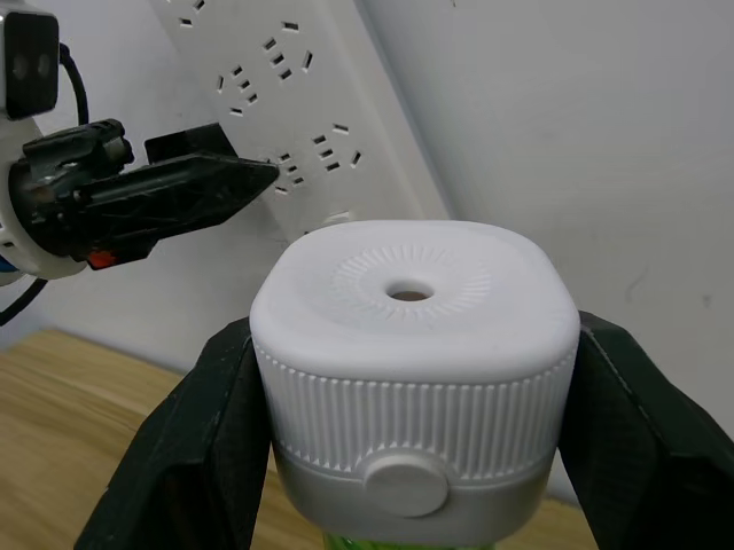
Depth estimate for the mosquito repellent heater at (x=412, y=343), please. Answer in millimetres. 65 millimetres.
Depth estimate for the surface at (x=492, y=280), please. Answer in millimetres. 85 millimetres.
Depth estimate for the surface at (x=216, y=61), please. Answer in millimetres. 209 millimetres.
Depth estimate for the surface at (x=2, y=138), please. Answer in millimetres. 186 millimetres.
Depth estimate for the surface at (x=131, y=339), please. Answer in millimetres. 517 millimetres.
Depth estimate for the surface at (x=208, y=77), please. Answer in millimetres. 216 millimetres.
